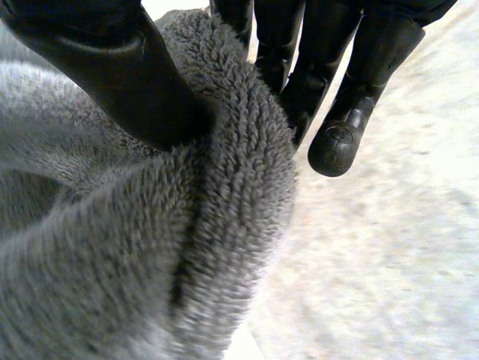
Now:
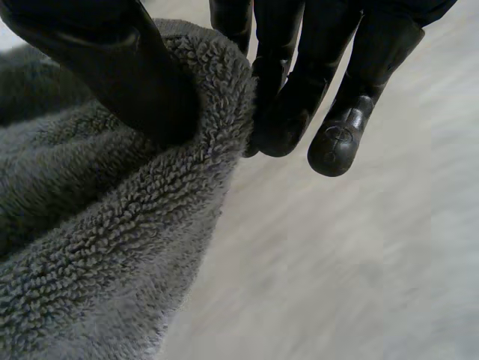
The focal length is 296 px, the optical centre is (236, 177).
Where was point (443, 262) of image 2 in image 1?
out of view
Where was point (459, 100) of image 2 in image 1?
out of view
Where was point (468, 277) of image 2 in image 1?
out of view
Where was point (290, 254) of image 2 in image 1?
[375, 189]
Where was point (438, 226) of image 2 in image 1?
out of view
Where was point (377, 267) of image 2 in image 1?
[462, 198]
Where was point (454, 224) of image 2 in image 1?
out of view
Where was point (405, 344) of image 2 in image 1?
out of view
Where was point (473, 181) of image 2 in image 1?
out of view
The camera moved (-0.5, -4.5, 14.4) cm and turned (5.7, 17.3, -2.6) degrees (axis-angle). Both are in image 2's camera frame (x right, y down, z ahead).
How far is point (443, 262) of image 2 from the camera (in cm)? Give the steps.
Same point in image 1: out of view, so can't triangulate
Estimated depth ≈ 53.6 cm
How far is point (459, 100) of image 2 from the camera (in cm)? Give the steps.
Same point in image 1: out of view, so can't triangulate
Estimated depth ≈ 61.3 cm
